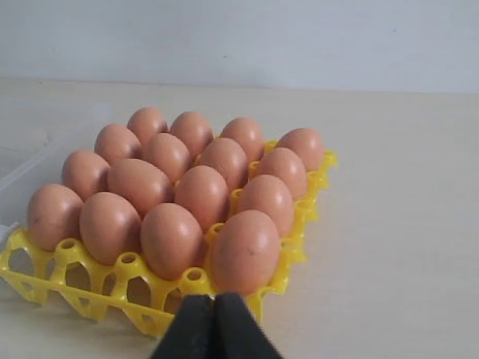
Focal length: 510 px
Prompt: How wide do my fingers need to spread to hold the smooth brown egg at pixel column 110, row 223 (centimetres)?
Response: Something like 4 cm.

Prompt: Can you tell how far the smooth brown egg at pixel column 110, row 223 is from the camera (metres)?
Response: The depth is 0.34 m.

